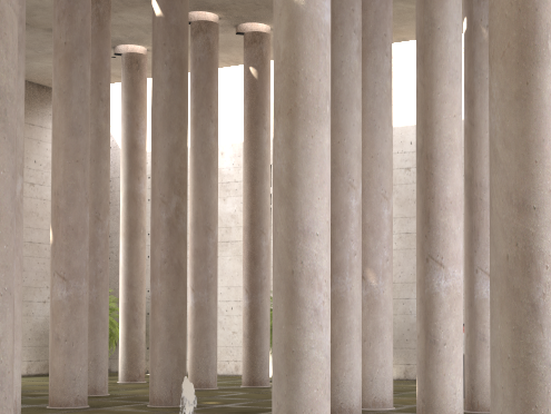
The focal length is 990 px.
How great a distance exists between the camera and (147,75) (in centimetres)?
3550

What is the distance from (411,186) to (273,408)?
63.2 feet

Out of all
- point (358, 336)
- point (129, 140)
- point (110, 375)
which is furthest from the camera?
point (110, 375)

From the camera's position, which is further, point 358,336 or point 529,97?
point 358,336

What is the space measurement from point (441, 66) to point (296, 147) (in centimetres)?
442

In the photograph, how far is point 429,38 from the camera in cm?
1683

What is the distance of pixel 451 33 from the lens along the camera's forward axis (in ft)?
55.1

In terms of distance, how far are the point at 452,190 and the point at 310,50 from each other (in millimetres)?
4226

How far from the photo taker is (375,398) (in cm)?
2012

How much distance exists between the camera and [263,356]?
92.7 feet

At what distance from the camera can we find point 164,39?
73.0 ft

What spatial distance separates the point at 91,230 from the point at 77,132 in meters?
4.12

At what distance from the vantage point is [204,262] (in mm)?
27622

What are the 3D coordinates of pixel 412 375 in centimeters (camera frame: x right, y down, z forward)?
(435, 537, 3099)

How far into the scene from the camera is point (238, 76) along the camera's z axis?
3606 cm

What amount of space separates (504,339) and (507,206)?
1.41 m

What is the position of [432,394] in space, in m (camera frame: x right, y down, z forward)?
(2.60, 3.11, 16.07)

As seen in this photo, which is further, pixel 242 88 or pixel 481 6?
pixel 242 88

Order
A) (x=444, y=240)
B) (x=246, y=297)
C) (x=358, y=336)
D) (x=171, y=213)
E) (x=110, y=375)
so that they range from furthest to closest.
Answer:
(x=110, y=375) > (x=246, y=297) > (x=171, y=213) > (x=358, y=336) > (x=444, y=240)

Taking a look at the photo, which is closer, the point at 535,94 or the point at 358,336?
the point at 535,94

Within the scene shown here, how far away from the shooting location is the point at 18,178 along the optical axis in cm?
1929

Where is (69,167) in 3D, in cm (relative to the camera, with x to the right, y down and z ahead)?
(-437, -82, 2175)

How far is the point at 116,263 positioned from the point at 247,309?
35.6ft
